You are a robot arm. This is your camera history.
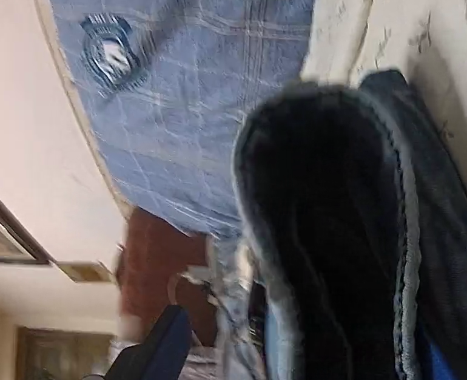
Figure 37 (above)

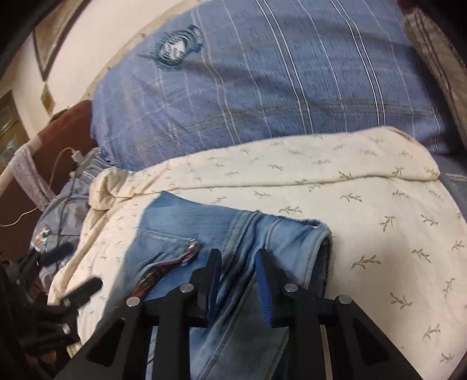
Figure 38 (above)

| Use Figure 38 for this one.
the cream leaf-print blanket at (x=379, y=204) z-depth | 144 millimeters |
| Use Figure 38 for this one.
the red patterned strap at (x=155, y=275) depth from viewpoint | 130 millimeters |
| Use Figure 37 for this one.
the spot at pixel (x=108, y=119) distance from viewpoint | 671 millimeters |
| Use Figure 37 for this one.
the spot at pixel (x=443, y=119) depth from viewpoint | 131 millimeters |
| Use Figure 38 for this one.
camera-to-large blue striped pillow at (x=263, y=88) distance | 286 millimeters |
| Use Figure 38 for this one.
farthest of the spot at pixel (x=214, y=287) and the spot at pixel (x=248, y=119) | the spot at pixel (x=248, y=119) |
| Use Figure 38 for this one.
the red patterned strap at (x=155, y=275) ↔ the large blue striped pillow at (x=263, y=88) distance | 343 millimeters |
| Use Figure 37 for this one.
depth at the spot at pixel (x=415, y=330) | 88 millimeters |
